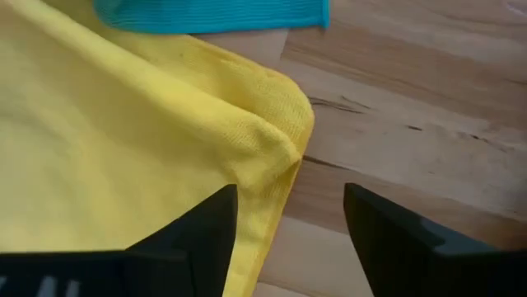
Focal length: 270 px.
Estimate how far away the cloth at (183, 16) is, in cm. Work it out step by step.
True span ≈ 14.6 cm
Edges: (99, 16), (328, 16)
Span in pixels = 328 - 99 = 229 px
Distance from the camera = focal length × true span / span in pixels = 270 × 14.6 / 229 = 17.2 cm
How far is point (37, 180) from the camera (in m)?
0.189
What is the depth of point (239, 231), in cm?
18.1
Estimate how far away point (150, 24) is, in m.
0.170
